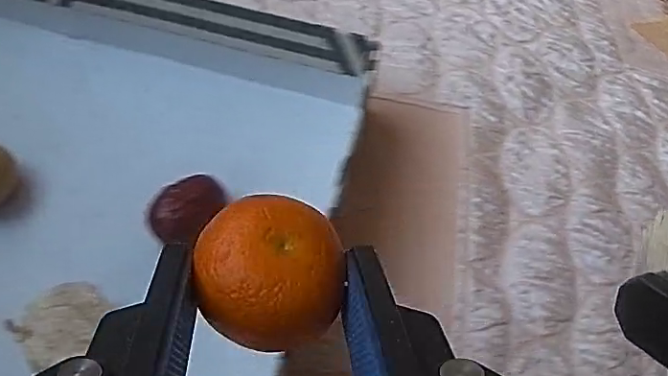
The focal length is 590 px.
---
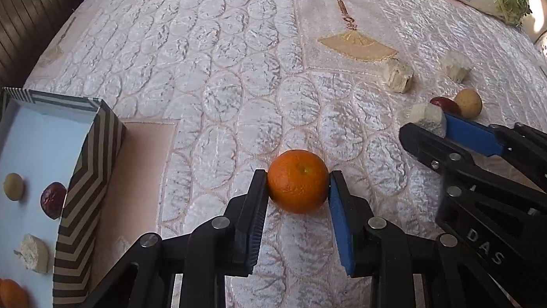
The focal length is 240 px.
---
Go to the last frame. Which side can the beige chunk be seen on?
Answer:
Right.
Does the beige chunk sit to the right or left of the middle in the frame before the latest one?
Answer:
Left.
